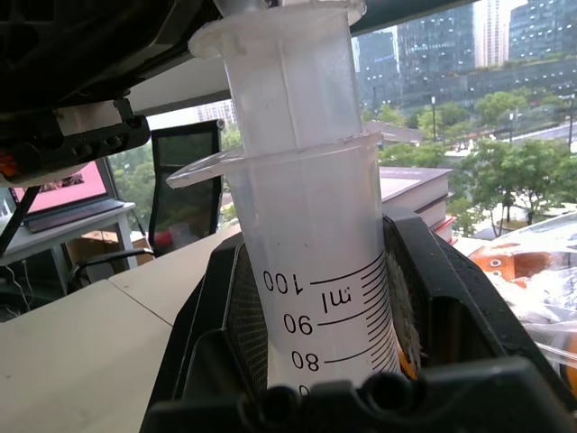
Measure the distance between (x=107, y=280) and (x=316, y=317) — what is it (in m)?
0.639

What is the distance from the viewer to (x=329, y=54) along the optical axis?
7.0cm

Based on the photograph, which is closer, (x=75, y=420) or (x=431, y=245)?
(x=431, y=245)

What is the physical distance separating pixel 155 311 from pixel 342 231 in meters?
0.483

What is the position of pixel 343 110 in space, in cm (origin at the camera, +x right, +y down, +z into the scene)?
(1.2, -2.1, 7.2)

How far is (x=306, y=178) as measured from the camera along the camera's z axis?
7.1 cm

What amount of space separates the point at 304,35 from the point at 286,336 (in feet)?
0.210

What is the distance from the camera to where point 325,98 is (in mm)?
70

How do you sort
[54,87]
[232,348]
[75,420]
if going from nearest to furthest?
[232,348], [54,87], [75,420]

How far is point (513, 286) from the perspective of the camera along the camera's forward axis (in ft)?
0.758

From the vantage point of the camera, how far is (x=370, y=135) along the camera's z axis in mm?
75

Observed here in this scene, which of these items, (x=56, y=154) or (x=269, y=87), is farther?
(x=56, y=154)

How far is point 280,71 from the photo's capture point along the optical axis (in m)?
0.068

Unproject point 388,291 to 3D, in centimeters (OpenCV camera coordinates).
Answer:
(2.6, 1.9, 8.8)

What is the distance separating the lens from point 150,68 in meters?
0.090

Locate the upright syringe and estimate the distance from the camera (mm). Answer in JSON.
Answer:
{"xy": [312, 262], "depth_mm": 75}

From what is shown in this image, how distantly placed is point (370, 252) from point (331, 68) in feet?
0.130

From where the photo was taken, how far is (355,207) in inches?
2.95
